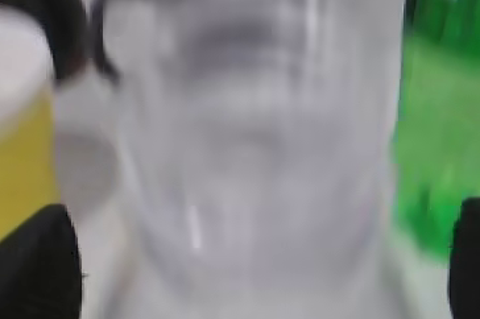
Is the arm lined up on the bottle @ (247, 157), give or take 4 cm? Answer yes or no.
=> no
how far is the bottle @ (247, 157) in front of gripper along the direction its pointing
Give it in centimeters. Round it. Use a full sentence.
=> Along the tool axis, the bottle @ (247, 157) sits beyond the tool tip by 17 cm.
